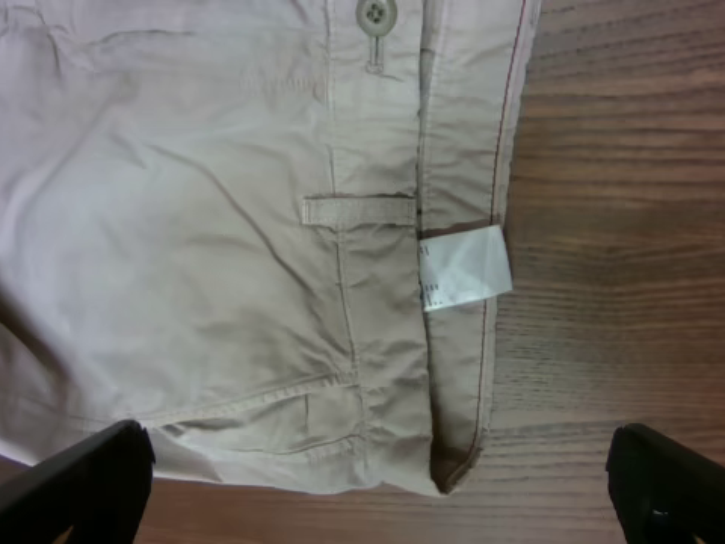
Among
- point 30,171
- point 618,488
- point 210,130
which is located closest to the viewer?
point 618,488

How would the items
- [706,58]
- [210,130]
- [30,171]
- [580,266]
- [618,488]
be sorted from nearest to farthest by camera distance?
[618,488] → [706,58] → [580,266] → [210,130] → [30,171]

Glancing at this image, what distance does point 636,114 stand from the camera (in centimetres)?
20.3

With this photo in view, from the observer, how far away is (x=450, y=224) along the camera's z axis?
0.239 m

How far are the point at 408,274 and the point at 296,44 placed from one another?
0.122 meters

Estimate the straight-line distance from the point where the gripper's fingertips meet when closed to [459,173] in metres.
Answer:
0.163

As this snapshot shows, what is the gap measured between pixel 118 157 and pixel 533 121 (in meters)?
0.218

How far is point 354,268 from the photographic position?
258mm

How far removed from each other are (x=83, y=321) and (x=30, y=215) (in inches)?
2.75

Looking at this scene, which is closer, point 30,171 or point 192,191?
point 192,191

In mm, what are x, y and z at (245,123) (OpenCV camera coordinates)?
(-59, -75, 248)

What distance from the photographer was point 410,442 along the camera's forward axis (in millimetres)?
246

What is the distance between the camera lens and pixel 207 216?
27.1cm

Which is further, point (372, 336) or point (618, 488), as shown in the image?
point (372, 336)

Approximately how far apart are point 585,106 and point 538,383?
0.139m

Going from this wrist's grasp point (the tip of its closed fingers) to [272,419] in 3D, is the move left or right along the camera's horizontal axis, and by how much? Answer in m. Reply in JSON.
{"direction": "left", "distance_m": 0.053}

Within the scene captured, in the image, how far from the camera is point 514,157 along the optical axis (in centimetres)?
22.1

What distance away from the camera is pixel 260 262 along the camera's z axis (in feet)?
0.891

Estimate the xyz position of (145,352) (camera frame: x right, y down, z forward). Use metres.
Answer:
(-0.128, 0.048, 0.295)

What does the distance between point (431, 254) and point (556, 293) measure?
0.211 ft

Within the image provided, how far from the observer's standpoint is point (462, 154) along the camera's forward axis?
0.227 meters

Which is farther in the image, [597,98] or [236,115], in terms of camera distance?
[236,115]

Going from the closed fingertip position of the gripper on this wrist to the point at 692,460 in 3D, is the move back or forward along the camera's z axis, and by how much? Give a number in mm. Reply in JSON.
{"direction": "back", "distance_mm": 22}

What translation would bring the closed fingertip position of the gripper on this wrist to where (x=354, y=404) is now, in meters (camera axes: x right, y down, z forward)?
(-0.007, 0.037, 0.173)

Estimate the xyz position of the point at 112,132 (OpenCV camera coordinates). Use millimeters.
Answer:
(-135, -76, 268)

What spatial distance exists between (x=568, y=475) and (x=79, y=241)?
31.2 centimetres

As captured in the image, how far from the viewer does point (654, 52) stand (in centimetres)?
19.4
